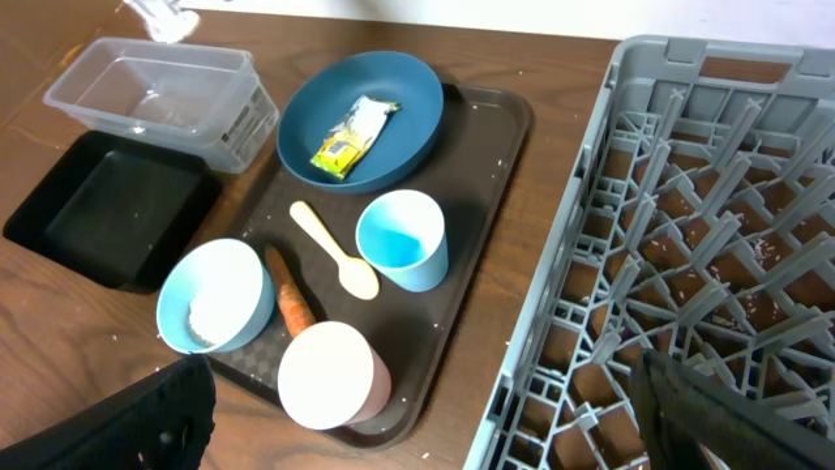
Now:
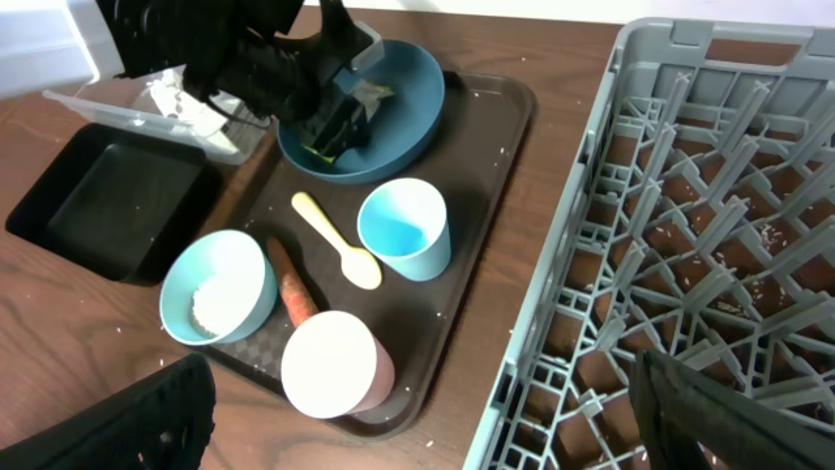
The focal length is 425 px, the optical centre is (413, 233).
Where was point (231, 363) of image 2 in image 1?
[227, 372]
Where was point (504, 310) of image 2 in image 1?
[500, 321]
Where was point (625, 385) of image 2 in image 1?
[621, 398]
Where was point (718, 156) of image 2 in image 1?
[712, 170]
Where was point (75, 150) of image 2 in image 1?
[74, 157]
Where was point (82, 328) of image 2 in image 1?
[78, 335]
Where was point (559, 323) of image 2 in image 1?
[555, 335]
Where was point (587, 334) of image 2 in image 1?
[583, 347]
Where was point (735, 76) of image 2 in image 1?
[728, 93]
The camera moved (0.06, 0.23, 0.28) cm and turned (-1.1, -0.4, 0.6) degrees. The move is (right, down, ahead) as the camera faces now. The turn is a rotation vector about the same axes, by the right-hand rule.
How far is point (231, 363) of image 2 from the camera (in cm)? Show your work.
Same point in image 1: (227, 372)
Lens distortion: small
With the camera's turn undone = (227, 372) rotated by (1.1, 0.4, -0.6) degrees = (233, 365)
Disparity in x = 233 - 231 = 2 px, too small to triangulate
Estimated depth: about 42.7 cm
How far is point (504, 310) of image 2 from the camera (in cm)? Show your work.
Same point in image 1: (500, 321)
Lens distortion: small
With the camera's turn undone = (500, 321) rotated by (1.1, 0.4, -0.6) degrees = (504, 312)
Disparity in y = 312 - 310 = 2 px, too small to triangulate
Estimated depth: about 38.5 cm
